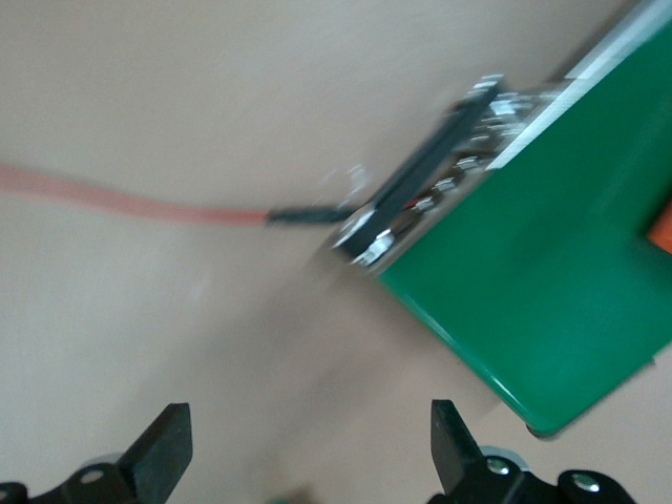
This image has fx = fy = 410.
> Camera distance of the surface at x=391, y=386?
[A] 19cm [B] 12cm [C] 30cm
C
> Camera distance of the surface at x=627, y=318?
[A] 34cm [B] 22cm
B
> Camera distance of the surface at x=298, y=142?
[A] 25cm [B] 49cm
A
> Camera distance of the surface at x=501, y=477?
[A] 6cm [B] 10cm
B
> Camera distance of the surface at x=37, y=196?
[A] 43cm [B] 25cm
B
> Camera distance of the surface at x=444, y=374?
[A] 15cm [B] 30cm
B
> How far away from the viewer does the surface at x=95, y=181 sit?
[A] 37cm [B] 17cm [C] 25cm
C
> Tell me how far it is between the surface at x=391, y=386 and the surface at x=627, y=318.
[A] 9cm [B] 16cm [C] 5cm [D] 3cm
B
